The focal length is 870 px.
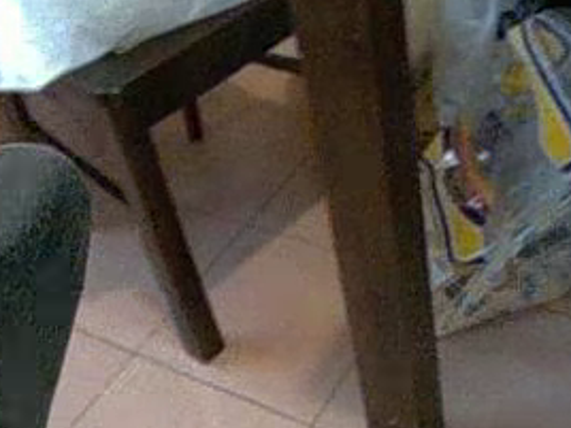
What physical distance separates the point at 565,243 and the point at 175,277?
44.4cm

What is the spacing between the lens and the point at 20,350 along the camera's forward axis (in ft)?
0.264

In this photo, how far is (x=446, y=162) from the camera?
3.556ft

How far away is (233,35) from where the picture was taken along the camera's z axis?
3.013 ft

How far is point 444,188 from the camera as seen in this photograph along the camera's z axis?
108.4 cm

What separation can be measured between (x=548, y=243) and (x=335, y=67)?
1.511 ft

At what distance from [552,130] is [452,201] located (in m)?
0.201

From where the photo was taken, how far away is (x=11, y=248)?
7.8 centimetres

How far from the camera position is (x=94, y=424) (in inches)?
41.21

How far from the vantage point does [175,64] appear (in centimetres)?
88.1

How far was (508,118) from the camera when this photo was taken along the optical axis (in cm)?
97.1

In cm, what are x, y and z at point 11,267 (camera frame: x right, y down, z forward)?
(-2.4, 0.5, 7.7)

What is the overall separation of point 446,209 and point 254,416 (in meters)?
0.340

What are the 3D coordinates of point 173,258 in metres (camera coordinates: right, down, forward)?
(-0.126, 0.048, 0.991)

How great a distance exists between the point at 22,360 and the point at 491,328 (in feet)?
3.371

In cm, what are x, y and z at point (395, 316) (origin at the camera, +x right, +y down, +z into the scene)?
(10.0, 9.0, 78.4)

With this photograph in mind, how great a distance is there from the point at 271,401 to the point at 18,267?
97.7 cm

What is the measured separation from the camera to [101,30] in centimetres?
87.0
